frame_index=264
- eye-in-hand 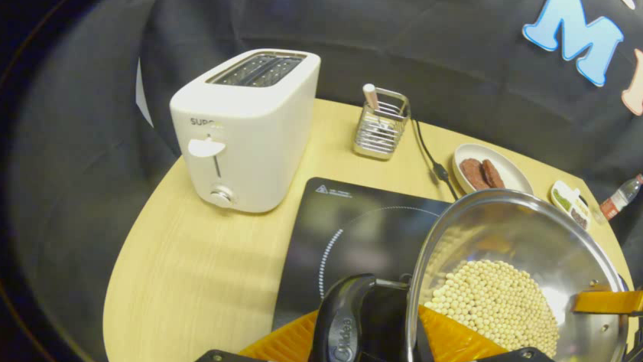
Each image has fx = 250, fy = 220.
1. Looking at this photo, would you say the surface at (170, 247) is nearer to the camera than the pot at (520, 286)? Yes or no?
No
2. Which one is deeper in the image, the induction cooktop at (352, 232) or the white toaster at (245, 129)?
The induction cooktop is more distant.
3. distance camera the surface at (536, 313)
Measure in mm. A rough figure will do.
About 138 millimeters from the camera.
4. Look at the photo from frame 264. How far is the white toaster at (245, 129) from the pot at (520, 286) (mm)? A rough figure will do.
Just about 327 millimeters.
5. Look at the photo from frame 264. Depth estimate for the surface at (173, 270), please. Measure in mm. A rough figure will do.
Looks like 252 millimeters.
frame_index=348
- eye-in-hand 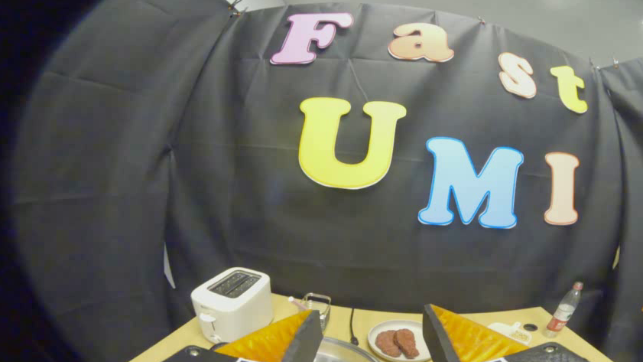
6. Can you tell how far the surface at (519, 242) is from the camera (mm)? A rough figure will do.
It's about 640 millimeters away.
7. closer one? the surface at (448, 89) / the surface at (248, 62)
The surface at (448, 89) sits closer.
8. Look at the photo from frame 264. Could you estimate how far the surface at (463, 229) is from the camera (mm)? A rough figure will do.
179 millimeters.
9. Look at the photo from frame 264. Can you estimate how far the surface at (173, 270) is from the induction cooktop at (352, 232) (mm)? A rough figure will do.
About 238 millimeters, straight-line.
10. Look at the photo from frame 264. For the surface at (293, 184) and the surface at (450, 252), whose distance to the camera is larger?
I'd go with the surface at (293, 184).
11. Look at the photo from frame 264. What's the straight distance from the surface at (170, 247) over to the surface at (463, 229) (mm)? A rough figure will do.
Close to 349 millimeters.
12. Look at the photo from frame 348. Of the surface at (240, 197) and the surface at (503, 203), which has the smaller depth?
The surface at (503, 203) is nearer.
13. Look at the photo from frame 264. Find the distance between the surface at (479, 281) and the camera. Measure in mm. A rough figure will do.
It's about 172 millimeters away.
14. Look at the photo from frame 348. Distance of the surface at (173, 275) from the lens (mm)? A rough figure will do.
The surface at (173, 275) sits about 909 millimeters away.
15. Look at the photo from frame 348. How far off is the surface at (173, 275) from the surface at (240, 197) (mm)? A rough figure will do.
Estimated: 592 millimeters.
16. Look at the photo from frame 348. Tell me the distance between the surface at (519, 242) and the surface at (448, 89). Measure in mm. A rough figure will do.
It comes to 697 millimeters.
